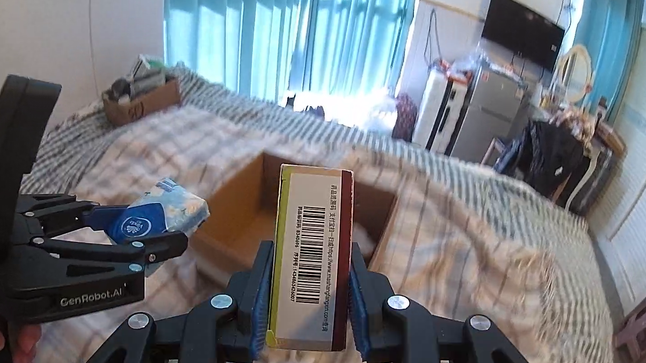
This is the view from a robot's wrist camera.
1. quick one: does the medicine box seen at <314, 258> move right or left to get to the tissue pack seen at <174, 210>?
left
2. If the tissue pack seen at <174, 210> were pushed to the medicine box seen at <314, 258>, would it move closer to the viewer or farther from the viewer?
closer
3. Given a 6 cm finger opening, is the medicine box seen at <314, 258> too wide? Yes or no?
no
